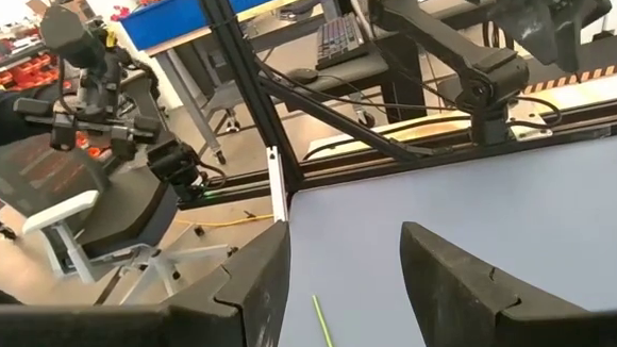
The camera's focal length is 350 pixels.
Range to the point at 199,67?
266.5 centimetres

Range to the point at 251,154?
263.1 centimetres

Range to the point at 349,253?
50.2 centimetres

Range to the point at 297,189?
67.3 centimetres

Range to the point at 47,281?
224.3 centimetres

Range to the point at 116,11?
210.2 centimetres

